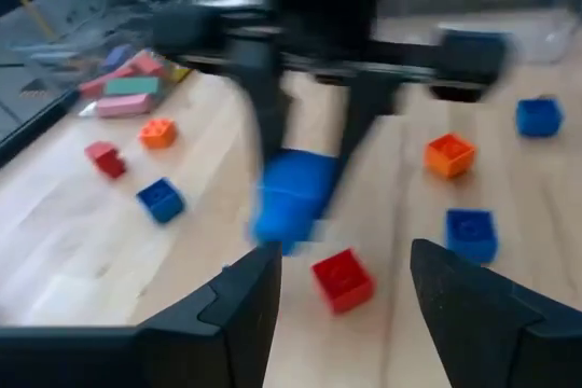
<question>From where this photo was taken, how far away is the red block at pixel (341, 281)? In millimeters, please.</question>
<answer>approx. 234 mm</answer>
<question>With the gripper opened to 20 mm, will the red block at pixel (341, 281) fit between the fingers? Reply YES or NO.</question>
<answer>NO</answer>
